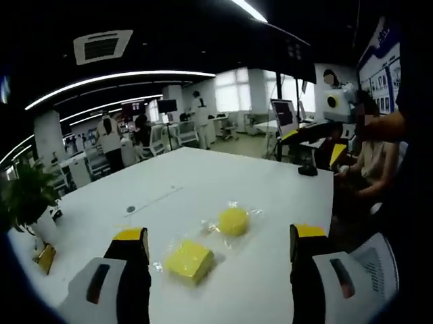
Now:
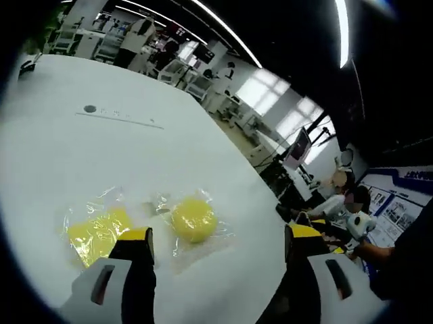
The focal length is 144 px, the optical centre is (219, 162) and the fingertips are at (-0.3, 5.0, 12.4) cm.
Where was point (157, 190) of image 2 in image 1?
[202, 219]
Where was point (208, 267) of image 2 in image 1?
[258, 243]
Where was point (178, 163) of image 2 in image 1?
[207, 197]
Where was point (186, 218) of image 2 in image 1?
[225, 222]
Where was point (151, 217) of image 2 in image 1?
[207, 235]
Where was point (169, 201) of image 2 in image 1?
[214, 222]
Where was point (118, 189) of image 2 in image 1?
[180, 232]
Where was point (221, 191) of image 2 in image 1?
[247, 192]
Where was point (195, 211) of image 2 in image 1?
[229, 215]
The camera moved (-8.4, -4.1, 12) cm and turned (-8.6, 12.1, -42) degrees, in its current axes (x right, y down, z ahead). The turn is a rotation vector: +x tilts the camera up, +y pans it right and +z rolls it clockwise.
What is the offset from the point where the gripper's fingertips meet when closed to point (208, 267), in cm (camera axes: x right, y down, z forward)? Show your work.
Same point in image 1: (258, 243)
Lens distortion: too large to triangulate
Estimated depth: about 19.8 cm
Right of the camera: about -1.8 cm
Down from the camera: about 18.2 cm
Offset = (right, down, depth) - fingertips = (-1.8, 18.2, 19.8) - (-0.3, 5.0, 12.4) = (-1.5, 13.2, 7.4) cm
If I closed now, would that point be between the fingertips? no
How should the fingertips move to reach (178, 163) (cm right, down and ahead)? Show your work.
Same point in image 1: (207, 197)
Lens distortion: too large to triangulate
Estimated depth: about 36.1 cm
Right of the camera = (x - centre x) * depth / focal length = (178 - 219) * 36.1 / 144 = -10.3 cm
Down from the camera = (y - centre y) * depth / focal length = (163 - 162) * 36.1 / 144 = 0.3 cm
Offset = (right, down, depth) - fingertips = (-10.3, 0.3, 36.1) - (-0.3, 5.0, 12.4) = (-10.0, -4.7, 23.7) cm
If I closed now, would that point be between the fingertips? no
